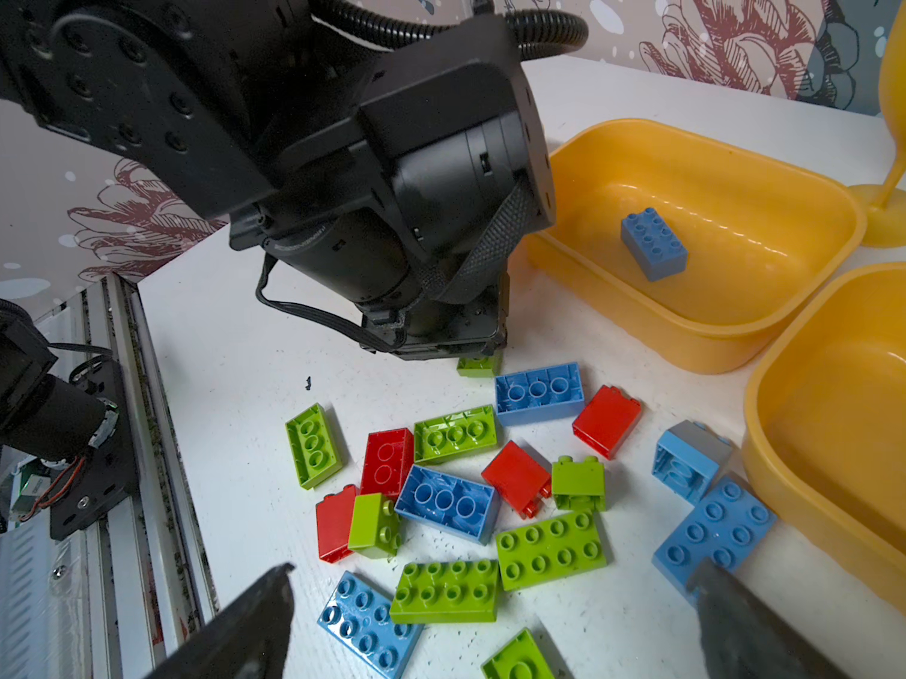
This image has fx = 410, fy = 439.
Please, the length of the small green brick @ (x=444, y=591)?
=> 0.062 meters.
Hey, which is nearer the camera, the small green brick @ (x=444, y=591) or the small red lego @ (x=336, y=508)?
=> The small green brick.
